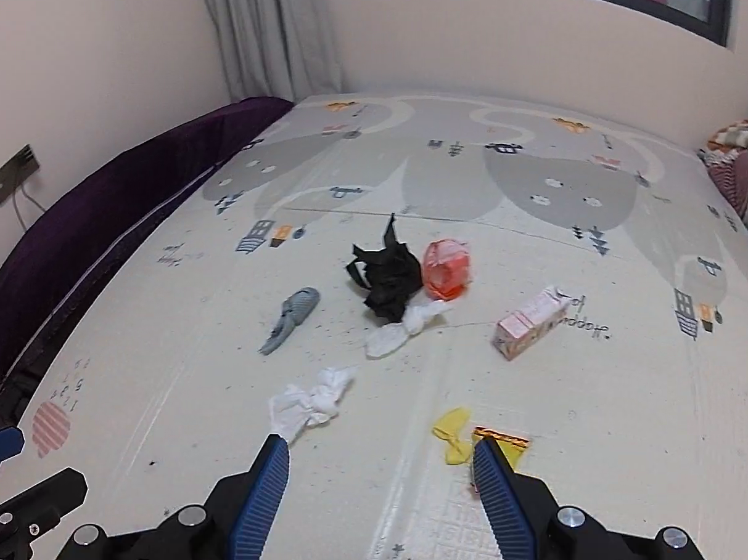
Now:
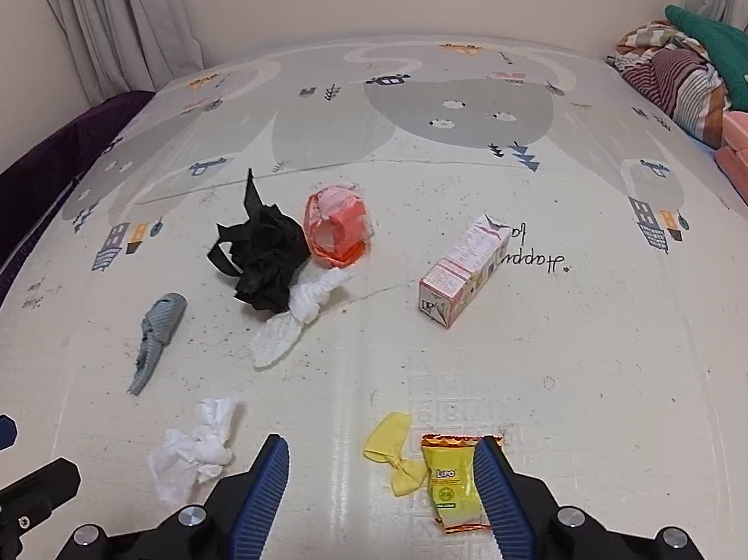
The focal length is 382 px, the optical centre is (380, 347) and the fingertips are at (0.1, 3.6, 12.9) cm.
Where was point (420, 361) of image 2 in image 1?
[485, 379]
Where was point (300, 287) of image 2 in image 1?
[413, 307]
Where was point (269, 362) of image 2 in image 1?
[378, 355]
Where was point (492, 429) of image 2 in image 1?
[523, 435]
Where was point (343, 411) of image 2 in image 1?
[424, 399]
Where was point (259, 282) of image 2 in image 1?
[385, 297]
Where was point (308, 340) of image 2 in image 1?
[410, 346]
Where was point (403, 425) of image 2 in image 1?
[464, 417]
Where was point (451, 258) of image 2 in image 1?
[523, 311]
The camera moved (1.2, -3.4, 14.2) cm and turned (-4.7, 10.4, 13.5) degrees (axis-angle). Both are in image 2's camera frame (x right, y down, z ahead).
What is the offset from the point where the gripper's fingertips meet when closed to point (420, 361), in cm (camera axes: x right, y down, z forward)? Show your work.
Same point in image 1: (485, 379)
Lens distortion: small
Corrected for the turn = (485, 379) rotated by (4.7, -10.4, -13.5) degrees = (414, 331)
Shift in y = 331 − 361 = -30 px
Pixels from centre = 331 − 347 = -16 px
Depth = (focal length × move down − pixels from centre × move ahead) ÷ shift = (382 × (-3.4) − (-16) × 14.2) ÷ (-30) = (-1298.8 − (-227.2)) ÷ (-30) = -1071.6 ÷ (-30) = 35.7 cm
Right of the camera = (x − centre x) × depth ÷ focal length = (420 − 380) × 35.7 ÷ 382 = 3.7 cm
Down from the camera = (y − centre y) × depth ÷ focal length = (361 − 347) × 35.7 ÷ 382 = 1.3 cm
From the fingertips = (right, down, depth) − fingertips = (3.7, 1.3, 35.7) − (0.1, 3.6, 12.9) = (3.6, -2.3, 22.8) cm
Between the fingers? no
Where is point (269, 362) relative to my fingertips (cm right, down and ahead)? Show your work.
Same point in image 1: (378, 355)
Lens distortion: too large to triangulate
Depth ≈ 35.0 cm
Right of the camera ≈ -10.6 cm
Down from the camera ≈ 1.5 cm
From the fingertips = (right, down, depth) − fingertips = (-10.6, 1.5, 35.0) − (0.1, 3.6, 12.9) = (-10.7, -2.1, 22.1) cm
Between the fingers? no
